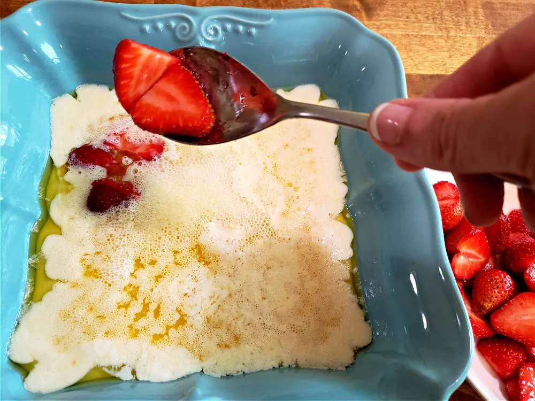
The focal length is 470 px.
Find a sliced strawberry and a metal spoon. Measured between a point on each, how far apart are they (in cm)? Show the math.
Sliced strawberry: at (175, 106), depth ≈ 18.9 cm
Metal spoon: at (259, 102), depth ≈ 19.1 cm
Gap in the image plane ≈ 3.4 cm
Depth gap = 19.1 - 18.9 = 0.2 cm
Straight-line distance = √(gap in the image plane² + depth gap²) = √(3.4² + 0.2²) = 3.4 cm
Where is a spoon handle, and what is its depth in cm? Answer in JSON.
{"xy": [360, 124], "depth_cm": 16.4}
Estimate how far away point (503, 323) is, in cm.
22.5
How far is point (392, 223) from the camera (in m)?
0.210
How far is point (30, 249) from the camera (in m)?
0.217
